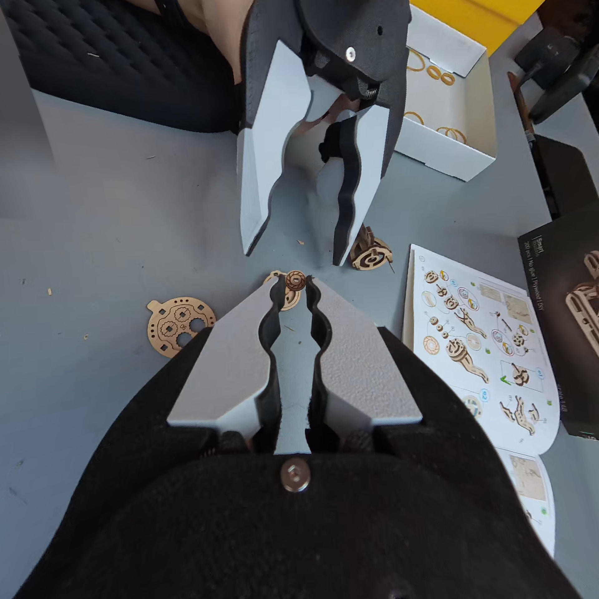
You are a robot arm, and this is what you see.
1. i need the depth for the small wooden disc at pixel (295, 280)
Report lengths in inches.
6.0 inches
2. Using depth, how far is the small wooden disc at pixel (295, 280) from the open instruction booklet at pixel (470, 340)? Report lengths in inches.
6.4 inches
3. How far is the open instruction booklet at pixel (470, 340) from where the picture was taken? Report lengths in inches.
8.3 inches
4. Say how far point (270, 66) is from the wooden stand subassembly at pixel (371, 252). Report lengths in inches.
5.0 inches
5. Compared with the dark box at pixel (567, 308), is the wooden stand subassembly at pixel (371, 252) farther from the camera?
no
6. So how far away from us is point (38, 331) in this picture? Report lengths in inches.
5.7 inches
